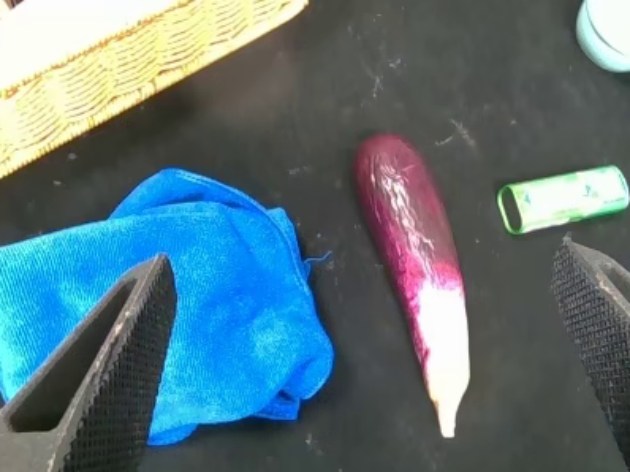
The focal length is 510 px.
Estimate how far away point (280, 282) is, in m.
0.261
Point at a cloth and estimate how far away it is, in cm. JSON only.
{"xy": [233, 314], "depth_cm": 24.5}
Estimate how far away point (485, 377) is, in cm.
30.0
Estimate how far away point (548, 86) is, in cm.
36.3
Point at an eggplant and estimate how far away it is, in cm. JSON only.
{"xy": [415, 260], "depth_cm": 27.5}
